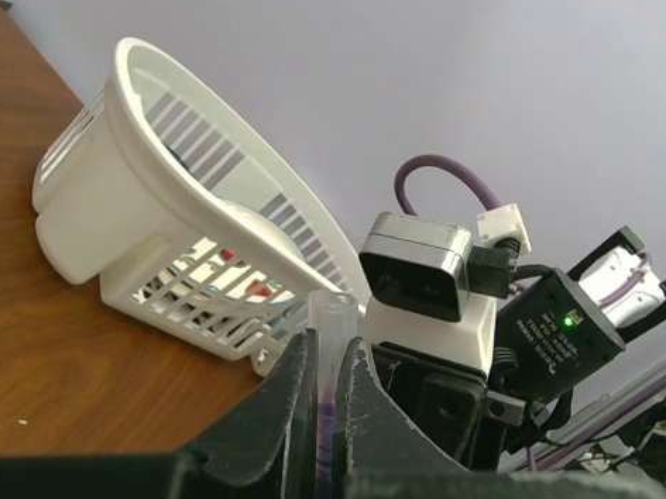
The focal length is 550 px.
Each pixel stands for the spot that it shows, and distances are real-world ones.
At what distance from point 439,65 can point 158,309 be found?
1.645 feet

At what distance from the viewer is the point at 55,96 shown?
0.73 m

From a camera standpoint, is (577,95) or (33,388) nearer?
(33,388)

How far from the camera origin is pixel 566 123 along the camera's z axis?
74.1 centimetres

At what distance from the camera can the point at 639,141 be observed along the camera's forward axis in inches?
28.58

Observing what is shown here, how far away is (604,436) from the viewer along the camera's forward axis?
75.1 centimetres

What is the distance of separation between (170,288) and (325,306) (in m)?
0.40

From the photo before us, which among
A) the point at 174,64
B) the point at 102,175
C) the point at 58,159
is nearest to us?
the point at 102,175

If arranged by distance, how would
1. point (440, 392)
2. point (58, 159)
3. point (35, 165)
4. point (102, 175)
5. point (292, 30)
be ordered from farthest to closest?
point (292, 30) > point (35, 165) > point (58, 159) > point (102, 175) > point (440, 392)

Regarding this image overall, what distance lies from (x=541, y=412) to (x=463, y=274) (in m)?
0.17

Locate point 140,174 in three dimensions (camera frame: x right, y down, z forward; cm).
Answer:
(-15.0, -5.9, 43.8)

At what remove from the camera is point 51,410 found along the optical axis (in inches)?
15.41

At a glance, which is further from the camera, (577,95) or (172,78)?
(577,95)

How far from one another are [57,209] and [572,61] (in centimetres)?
64.9

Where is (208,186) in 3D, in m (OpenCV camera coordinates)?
(-0.174, -0.088, 0.785)

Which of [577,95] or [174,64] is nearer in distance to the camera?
[174,64]

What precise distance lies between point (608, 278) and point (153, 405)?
406mm

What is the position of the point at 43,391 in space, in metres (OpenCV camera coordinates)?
(-0.206, 0.101, 0.397)

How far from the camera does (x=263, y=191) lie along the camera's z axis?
0.81m

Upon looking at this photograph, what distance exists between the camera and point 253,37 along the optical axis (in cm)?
80.6

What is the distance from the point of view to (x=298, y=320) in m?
0.62

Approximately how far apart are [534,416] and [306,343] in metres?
0.24

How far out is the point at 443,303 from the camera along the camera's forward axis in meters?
0.22
